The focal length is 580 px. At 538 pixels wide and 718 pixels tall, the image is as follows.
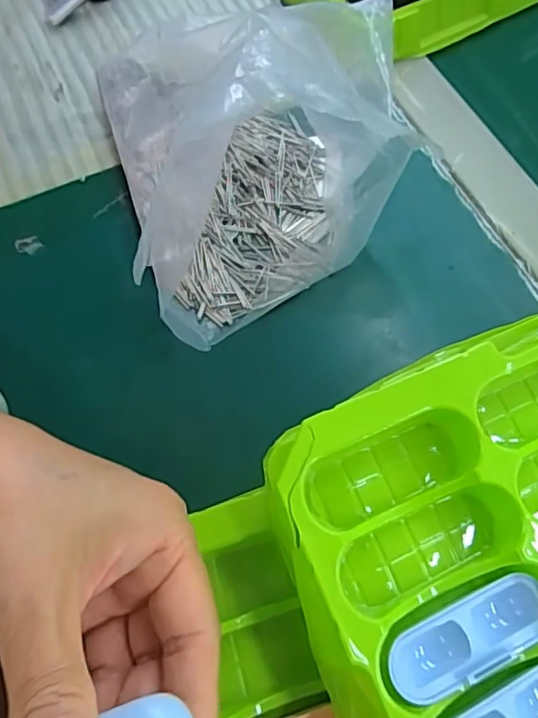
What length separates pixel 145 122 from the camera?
32.8 cm

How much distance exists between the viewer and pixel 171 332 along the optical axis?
0.296 m

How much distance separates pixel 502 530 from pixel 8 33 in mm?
413

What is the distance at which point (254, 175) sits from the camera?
332mm

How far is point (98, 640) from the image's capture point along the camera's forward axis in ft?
0.682

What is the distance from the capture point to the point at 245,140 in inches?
13.23

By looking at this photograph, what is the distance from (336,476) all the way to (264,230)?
0.148m

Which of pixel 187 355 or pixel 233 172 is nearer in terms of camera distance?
pixel 187 355

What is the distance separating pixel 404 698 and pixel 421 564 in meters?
0.046

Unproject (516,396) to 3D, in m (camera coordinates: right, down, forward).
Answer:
(0.109, 0.016, 0.253)

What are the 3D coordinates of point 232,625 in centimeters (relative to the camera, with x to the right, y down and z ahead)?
(-1.5, 10.9, 24.8)

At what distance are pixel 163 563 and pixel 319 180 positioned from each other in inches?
8.90

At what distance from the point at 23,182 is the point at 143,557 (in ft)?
0.809

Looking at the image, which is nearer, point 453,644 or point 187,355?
point 453,644

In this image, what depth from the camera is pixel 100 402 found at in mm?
302

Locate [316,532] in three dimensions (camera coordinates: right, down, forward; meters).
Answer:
(0.017, 0.062, 0.214)

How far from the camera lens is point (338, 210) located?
317 millimetres

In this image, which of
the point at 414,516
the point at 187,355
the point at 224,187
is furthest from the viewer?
the point at 224,187

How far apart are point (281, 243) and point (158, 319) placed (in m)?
0.079

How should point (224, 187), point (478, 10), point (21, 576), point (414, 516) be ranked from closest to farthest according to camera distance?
point (21, 576)
point (414, 516)
point (224, 187)
point (478, 10)

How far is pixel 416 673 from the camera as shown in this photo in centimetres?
21.0

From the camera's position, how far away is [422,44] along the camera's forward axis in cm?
36.8

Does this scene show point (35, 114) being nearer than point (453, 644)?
No
